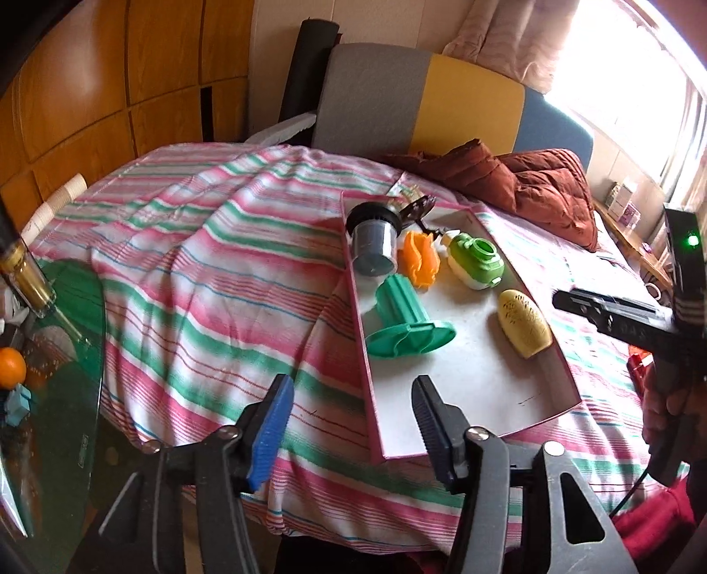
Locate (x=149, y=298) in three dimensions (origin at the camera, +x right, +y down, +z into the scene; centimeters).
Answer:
(-20.3, -1.0, 21.8)

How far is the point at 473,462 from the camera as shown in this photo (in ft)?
0.212

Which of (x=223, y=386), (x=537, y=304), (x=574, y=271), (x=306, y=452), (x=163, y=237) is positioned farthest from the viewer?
(x=574, y=271)

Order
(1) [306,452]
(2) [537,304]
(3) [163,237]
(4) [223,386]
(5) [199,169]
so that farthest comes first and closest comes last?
1. (5) [199,169]
2. (3) [163,237]
3. (2) [537,304]
4. (4) [223,386]
5. (1) [306,452]

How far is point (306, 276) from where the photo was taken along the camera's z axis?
264mm

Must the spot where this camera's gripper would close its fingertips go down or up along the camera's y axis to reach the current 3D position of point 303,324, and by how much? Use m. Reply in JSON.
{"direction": "up", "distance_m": 0.021}

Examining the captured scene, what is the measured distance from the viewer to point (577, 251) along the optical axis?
0.435 meters

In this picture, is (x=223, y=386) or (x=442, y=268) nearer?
(x=223, y=386)

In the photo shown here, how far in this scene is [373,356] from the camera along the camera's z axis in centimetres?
20.9

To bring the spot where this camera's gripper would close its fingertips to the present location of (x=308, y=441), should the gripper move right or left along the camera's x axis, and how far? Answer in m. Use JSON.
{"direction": "left", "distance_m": 0.028}

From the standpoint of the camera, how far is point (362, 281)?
262mm

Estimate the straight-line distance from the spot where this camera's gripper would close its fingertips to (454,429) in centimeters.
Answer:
6.3

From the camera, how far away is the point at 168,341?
0.621 feet

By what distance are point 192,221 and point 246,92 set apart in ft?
4.094

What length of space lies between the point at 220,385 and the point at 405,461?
5.55 inches

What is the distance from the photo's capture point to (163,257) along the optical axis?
25.5 cm

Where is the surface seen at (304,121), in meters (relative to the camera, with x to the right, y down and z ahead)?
(-0.170, -0.677, 0.802)

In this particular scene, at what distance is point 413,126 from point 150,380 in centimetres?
104.8

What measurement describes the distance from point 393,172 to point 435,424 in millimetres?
477

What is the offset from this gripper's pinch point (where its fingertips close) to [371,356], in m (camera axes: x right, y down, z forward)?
(0.016, 0.003, 0.079)

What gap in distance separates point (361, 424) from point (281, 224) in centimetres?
25.3

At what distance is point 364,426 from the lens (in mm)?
173

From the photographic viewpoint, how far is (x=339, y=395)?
0.186 m

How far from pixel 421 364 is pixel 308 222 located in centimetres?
22.0

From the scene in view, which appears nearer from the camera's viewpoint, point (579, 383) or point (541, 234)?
point (579, 383)

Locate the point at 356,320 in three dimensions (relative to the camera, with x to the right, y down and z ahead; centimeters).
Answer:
(0.4, 0.9, 19.8)

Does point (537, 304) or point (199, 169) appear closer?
point (537, 304)
